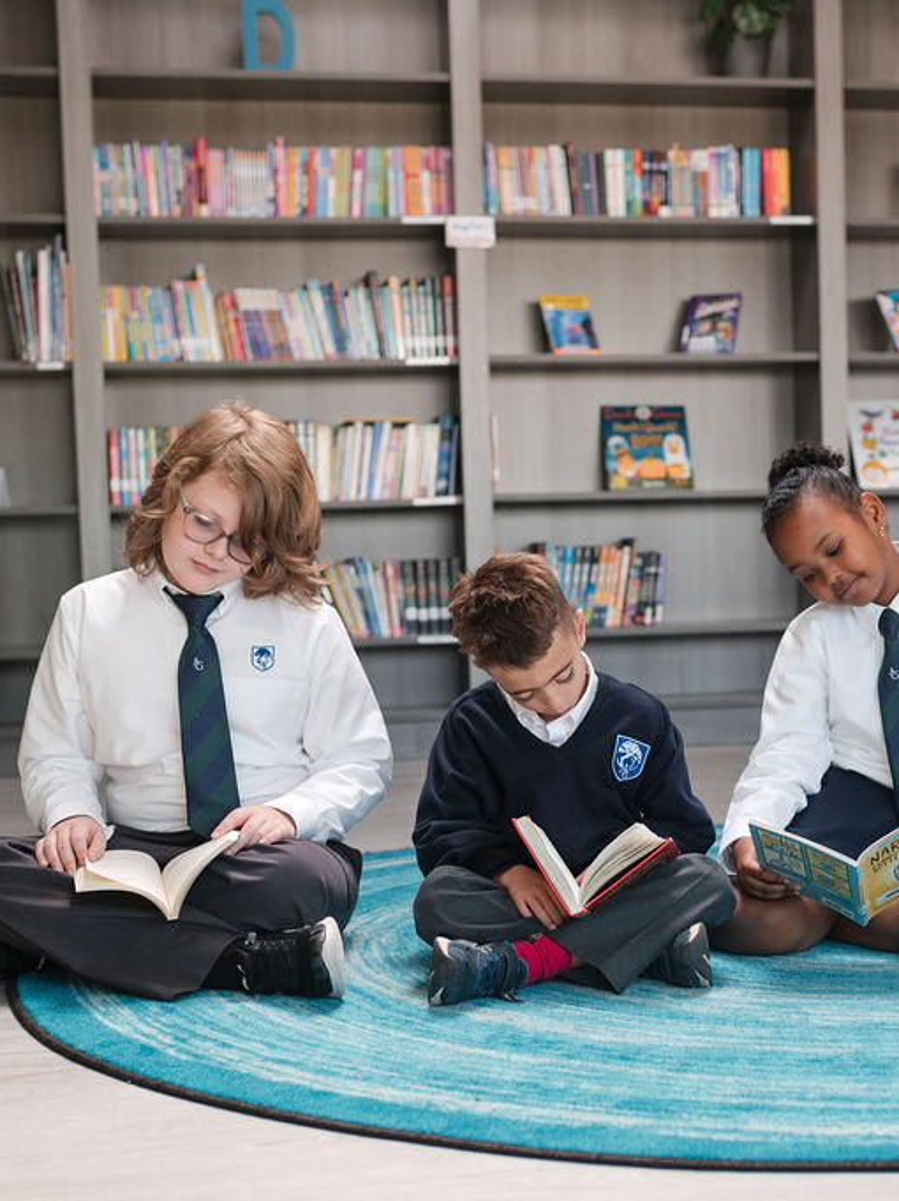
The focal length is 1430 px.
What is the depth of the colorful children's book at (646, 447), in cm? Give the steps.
Edge pixels: (600, 447), (690, 447)
Real size ≈ 27.7 cm
Size in the image = 690 - 600 = 90 px
Depth = focal length · real size / size in the image = 1430 · 27.7 / 90 = 440.1 cm
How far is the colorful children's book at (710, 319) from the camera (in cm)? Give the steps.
Edge pixels: (682, 323), (739, 323)
Real size ≈ 17.6 cm
Size in the image = 739 - 682 = 57 px
Depth = focal length · real size / size in the image = 1430 · 17.6 / 57 = 441.5 cm
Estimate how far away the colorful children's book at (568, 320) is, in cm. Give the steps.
Edge pixels: (537, 298), (599, 353)
Real size ≈ 25.1 cm
Size in the image = √((599 - 537)² + (353 - 298)²) = 83 px
Depth = focal length · real size / size in the image = 1430 · 25.1 / 83 = 432.4 cm
